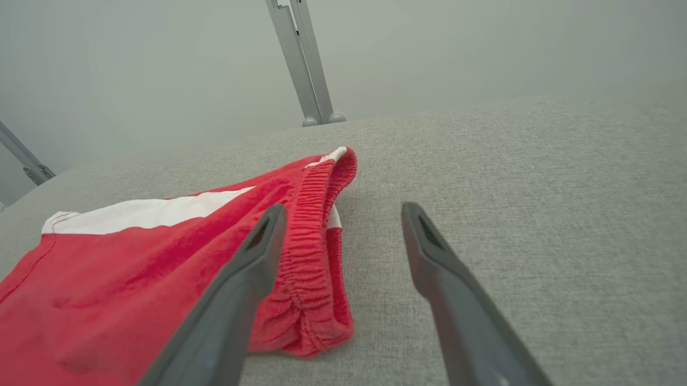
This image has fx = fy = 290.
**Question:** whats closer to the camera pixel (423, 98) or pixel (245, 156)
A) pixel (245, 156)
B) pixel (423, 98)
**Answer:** A) pixel (245, 156)

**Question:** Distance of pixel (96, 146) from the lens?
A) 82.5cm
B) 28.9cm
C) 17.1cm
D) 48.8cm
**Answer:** A) 82.5cm

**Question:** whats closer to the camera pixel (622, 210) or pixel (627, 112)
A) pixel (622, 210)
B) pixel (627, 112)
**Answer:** A) pixel (622, 210)

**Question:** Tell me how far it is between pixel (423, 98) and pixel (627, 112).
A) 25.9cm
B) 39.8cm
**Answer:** B) 39.8cm

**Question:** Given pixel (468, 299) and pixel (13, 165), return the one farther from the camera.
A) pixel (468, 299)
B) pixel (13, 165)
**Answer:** B) pixel (13, 165)

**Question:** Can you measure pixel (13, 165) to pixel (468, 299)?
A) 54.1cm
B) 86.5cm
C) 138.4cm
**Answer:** C) 138.4cm

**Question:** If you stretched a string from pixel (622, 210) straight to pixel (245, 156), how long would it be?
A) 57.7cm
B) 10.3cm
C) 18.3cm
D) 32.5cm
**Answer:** D) 32.5cm

